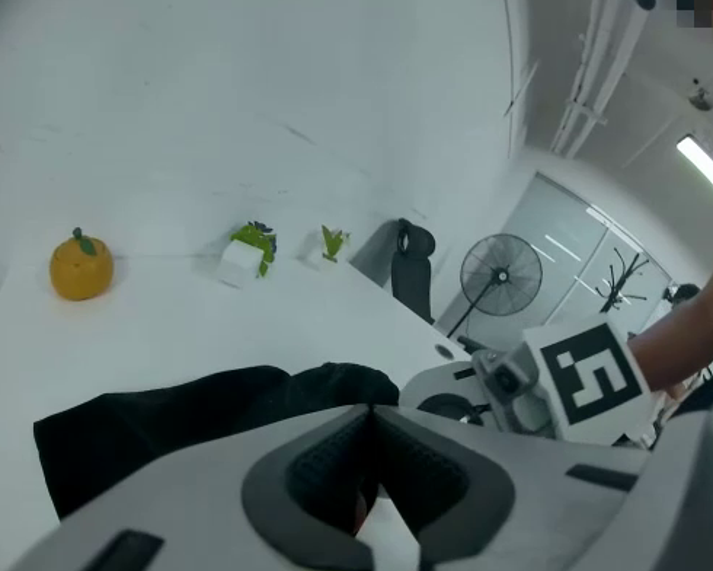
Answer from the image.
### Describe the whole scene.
A gripper reaches over a white table against a plain white wall, with a dark cloth lying in front of it and a few small decorative items near the wall. To the right, a person's arm is beside another device bearing a square marker. Beyond the table is a room with a chair, a fan and glass panels.

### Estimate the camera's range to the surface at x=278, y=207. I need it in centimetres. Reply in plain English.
Looks like 51 centimetres.

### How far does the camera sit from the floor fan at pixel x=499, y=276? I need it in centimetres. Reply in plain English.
The depth is 188 centimetres.

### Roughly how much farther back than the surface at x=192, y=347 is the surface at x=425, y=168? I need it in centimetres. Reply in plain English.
About 62 centimetres.

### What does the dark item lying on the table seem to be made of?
It seems to be made of soft black fabric.

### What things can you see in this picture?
There is an orange fruit-shaped object, two small potted plants, a black cloth, a chair, a fan, a coat-rack-like stand, and gripper devices, one with a black-and-white marker.

